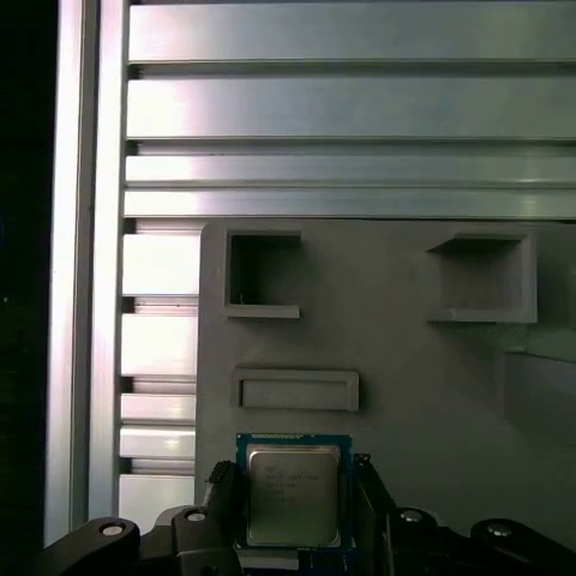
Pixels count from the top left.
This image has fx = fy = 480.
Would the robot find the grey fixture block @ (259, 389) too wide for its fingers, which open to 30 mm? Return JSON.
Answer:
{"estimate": false}
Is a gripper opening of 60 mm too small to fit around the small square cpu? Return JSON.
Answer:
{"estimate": false}
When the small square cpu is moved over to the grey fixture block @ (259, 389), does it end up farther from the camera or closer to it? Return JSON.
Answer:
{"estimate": "farther"}
